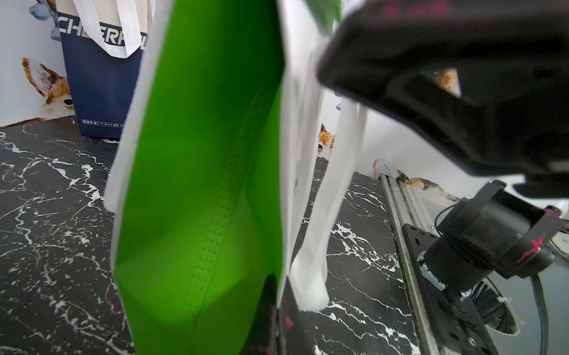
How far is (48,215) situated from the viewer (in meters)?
0.24

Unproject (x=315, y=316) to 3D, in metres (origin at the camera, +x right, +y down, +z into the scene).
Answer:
(0.043, 0.153, 0.227)

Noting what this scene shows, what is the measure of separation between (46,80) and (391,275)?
0.71 m

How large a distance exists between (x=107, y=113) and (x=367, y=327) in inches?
19.64

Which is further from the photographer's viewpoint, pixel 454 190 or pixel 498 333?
pixel 454 190

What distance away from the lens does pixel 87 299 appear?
186 mm

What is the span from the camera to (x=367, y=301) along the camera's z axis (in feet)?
0.84

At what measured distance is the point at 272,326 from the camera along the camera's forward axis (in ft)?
0.21

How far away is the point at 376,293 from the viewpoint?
0.27 meters

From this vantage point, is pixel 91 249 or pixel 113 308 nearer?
pixel 113 308

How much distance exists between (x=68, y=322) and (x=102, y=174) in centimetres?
20.7

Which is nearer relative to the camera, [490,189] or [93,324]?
[93,324]

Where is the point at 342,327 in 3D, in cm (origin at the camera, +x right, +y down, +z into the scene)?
(7.3, 16.4, 22.4)

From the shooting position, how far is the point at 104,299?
190 mm

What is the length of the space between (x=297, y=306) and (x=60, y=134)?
0.51 meters

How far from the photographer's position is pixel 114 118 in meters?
0.35

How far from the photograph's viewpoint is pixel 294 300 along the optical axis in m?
0.07

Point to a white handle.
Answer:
(320, 245)
